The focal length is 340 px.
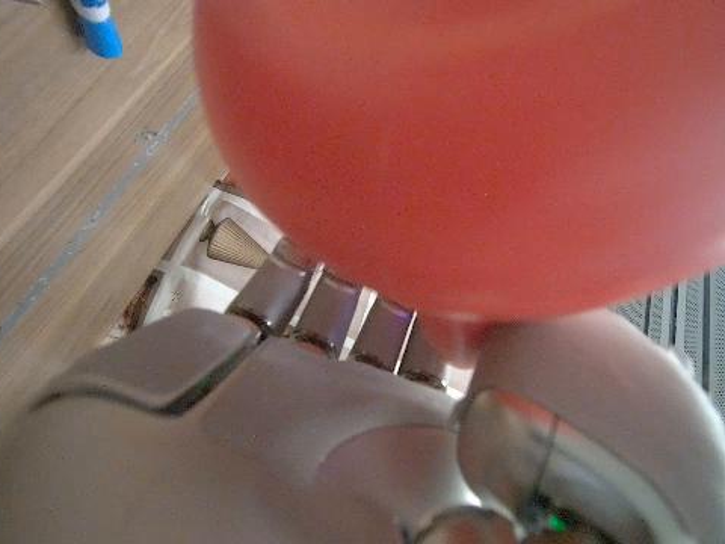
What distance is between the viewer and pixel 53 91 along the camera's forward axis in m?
0.228

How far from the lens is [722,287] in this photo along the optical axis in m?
1.144

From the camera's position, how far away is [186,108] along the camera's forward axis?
1.302 ft

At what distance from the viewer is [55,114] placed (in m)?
0.238

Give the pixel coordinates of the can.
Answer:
[511,136]

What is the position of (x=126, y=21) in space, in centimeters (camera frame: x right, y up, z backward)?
(-15.9, 15.7, -25.2)

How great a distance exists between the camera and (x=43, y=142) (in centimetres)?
24.2

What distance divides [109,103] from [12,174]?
0.266 ft

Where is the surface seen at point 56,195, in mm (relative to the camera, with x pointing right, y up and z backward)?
(-228, 52, -280)

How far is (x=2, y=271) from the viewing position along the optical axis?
0.270 m

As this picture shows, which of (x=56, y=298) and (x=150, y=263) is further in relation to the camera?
(x=150, y=263)

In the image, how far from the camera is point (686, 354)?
1.150 m

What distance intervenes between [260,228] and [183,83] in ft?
1.055

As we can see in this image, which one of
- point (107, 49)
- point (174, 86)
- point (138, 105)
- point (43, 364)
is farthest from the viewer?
point (43, 364)

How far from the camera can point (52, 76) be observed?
8.74 inches

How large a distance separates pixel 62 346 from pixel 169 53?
0.331 meters

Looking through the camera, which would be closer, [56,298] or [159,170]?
[56,298]

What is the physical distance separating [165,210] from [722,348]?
5.577 ft
